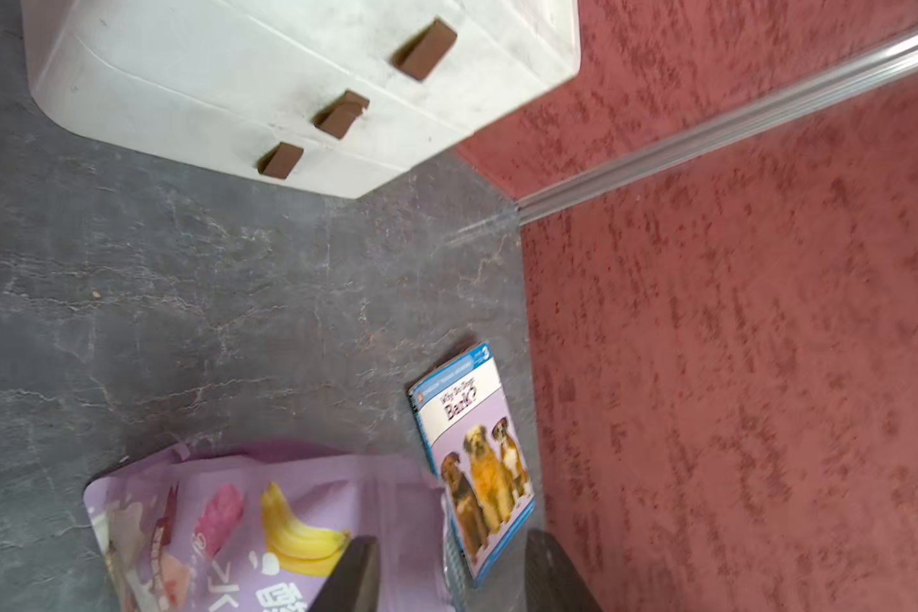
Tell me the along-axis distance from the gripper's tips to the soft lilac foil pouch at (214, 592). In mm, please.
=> Around 47 mm.
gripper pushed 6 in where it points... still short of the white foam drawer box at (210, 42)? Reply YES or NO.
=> YES.
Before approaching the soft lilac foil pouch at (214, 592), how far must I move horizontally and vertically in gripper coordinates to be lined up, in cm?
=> Left by 9.7 cm, then down by 8.8 cm.
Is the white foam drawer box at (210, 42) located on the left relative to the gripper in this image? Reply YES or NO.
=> YES.
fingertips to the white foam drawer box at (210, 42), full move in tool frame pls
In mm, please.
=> Left by 127 mm, then up by 102 mm, then forward by 200 mm.
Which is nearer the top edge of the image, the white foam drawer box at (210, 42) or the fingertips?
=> The white foam drawer box at (210, 42).
